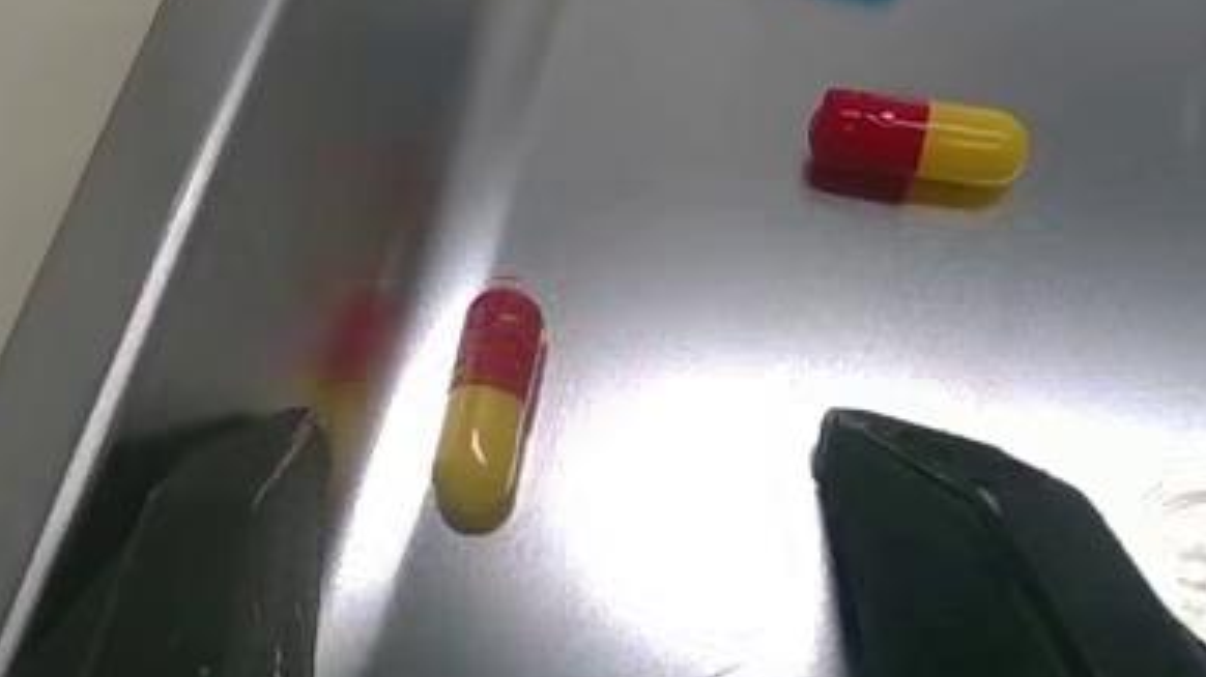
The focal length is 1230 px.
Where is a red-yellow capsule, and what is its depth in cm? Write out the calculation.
Position in the image: (498, 374)
Edge pixels: (464, 532), (515, 286)
Apparent size = sqrt((515 - 464)^2 + (532 - 286)^2) = 251 px
Physical size: about 2.3 cm
Depth = focal length * physical size / apparent size = 1230 * 2.3 / 251 = 11.3 cm
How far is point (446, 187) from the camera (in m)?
0.120
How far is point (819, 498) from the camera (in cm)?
10.5
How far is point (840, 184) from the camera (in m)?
0.118
